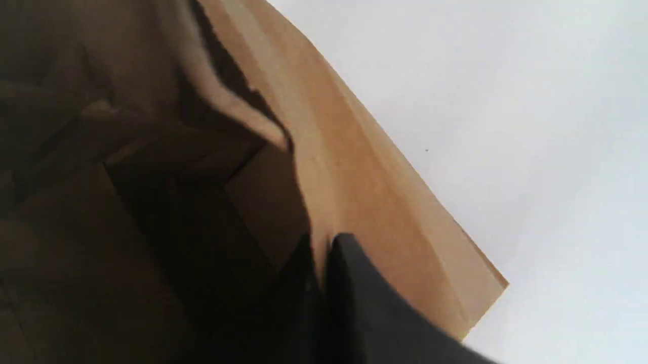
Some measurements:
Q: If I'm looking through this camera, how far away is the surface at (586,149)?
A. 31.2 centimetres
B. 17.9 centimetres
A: A
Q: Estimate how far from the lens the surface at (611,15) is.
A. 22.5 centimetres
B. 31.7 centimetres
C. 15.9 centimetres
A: B
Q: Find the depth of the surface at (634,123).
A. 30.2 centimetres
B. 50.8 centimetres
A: A
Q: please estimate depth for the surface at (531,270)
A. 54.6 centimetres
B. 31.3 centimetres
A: B
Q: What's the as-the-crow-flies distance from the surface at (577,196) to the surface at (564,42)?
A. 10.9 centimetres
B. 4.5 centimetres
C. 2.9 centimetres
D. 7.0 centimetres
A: A
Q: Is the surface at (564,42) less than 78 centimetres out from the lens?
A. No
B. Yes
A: B
